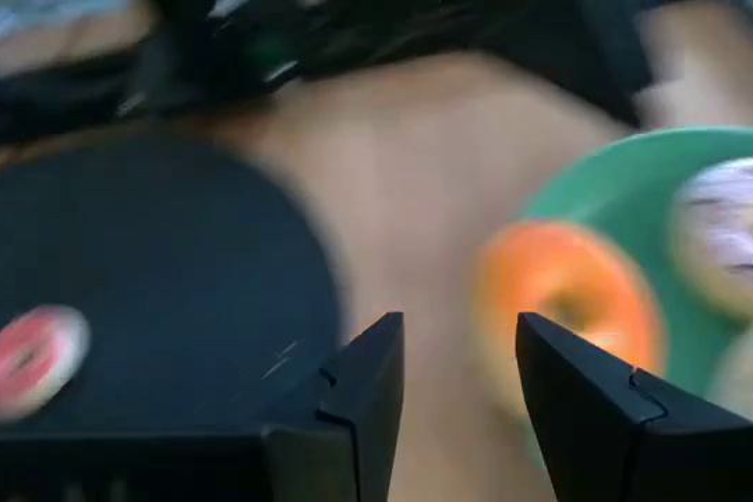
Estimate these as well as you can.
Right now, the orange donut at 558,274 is 7.4 centimetres from the gripper tips.
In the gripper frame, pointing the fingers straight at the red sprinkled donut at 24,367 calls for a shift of 20.7 centimetres left and 7.4 centimetres down.
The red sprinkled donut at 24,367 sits 23.8 centimetres from the gripper's fingertips.
